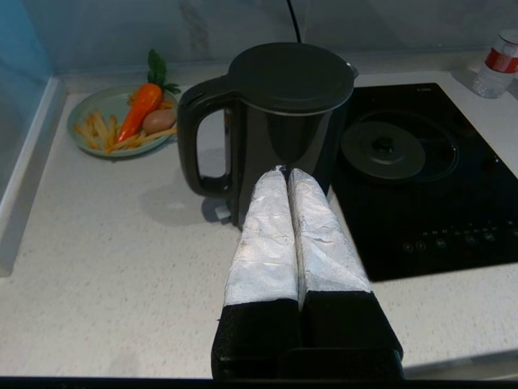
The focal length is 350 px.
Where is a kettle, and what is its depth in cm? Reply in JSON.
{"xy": [282, 92], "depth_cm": 34.6}
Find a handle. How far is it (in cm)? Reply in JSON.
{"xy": [210, 96], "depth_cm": 35.1}
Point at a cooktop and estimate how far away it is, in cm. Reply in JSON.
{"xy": [442, 214], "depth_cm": 53.3}
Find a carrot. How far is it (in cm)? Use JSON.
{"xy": [148, 100], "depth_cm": 62.9}
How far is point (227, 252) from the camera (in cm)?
48.2
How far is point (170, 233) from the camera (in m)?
0.499
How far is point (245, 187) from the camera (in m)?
0.435
